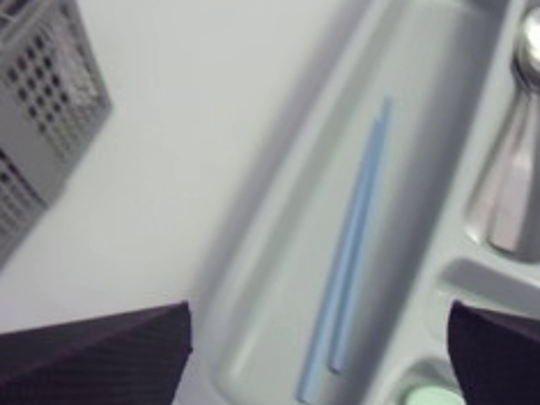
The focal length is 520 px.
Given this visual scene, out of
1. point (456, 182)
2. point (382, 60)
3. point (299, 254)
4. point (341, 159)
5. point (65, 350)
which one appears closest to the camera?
point (65, 350)

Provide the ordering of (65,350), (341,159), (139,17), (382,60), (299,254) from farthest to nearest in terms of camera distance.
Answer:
1. (139,17)
2. (382,60)
3. (341,159)
4. (299,254)
5. (65,350)

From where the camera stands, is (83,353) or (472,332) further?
(472,332)

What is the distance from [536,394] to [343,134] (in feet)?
0.842

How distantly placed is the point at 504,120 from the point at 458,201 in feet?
0.353

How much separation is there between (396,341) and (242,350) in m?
0.081

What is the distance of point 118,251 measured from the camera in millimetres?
291

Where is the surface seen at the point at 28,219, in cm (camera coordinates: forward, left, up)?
(28.9, 14.4, -1.1)

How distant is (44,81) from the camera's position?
0.248 meters

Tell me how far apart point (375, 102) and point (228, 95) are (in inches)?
3.79

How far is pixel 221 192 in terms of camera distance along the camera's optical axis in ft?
1.005

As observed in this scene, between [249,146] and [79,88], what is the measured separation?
0.109m

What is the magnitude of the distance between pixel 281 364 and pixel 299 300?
36 millimetres

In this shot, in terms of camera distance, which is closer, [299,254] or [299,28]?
[299,254]

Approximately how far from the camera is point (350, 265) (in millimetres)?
278

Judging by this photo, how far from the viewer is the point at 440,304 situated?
258 millimetres

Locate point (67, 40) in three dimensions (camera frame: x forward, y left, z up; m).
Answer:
(0.253, 0.108, 0.084)

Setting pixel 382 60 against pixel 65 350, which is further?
pixel 382 60

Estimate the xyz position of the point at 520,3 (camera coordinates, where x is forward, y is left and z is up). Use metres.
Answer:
(0.301, -0.165, 0.133)

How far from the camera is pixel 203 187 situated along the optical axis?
308mm

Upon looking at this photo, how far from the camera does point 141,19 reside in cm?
37.0

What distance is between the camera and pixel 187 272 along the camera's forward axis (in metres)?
0.285

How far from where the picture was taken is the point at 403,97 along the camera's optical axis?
33.3 cm
